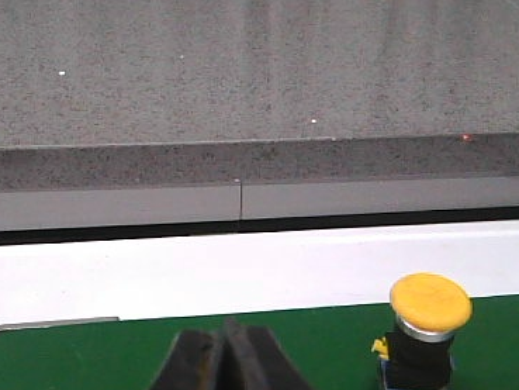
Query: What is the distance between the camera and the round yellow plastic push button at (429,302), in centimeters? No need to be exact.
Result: 35cm
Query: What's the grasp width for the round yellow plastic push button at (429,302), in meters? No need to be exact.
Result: 0.04m
